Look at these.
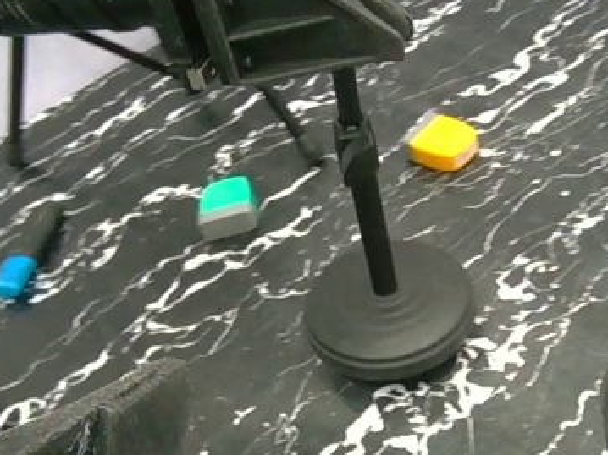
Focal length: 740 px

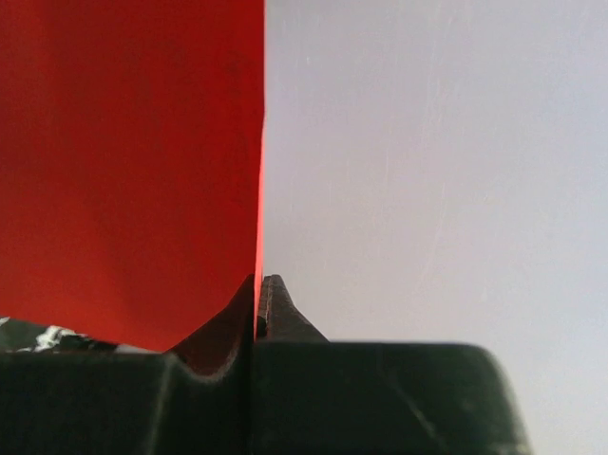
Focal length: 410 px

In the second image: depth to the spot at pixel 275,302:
108 millimeters
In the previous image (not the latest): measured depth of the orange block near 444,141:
589 millimeters
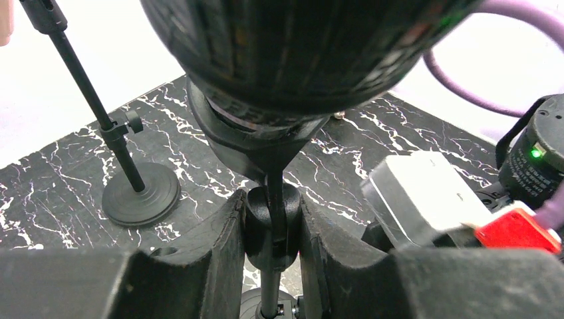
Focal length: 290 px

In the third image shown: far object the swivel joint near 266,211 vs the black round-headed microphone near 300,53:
the swivel joint
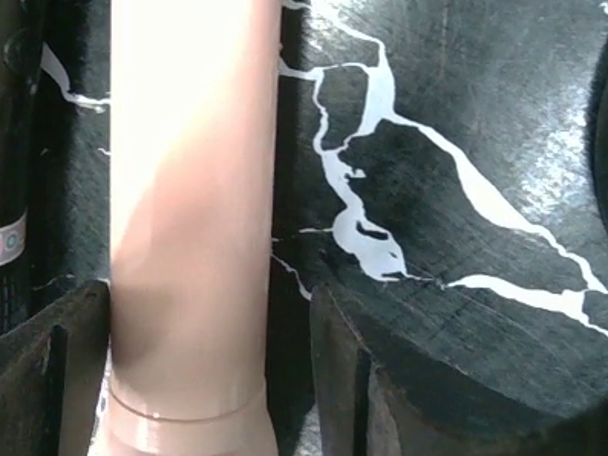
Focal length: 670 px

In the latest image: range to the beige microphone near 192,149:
129 millimeters
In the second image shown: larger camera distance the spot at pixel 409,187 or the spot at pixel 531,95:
the spot at pixel 409,187
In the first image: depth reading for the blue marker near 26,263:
648 millimeters
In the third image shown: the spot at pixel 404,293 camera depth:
31 millimeters
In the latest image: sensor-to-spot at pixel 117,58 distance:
130 millimeters
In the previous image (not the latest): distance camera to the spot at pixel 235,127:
86 millimeters
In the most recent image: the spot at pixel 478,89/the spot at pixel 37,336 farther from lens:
the spot at pixel 478,89
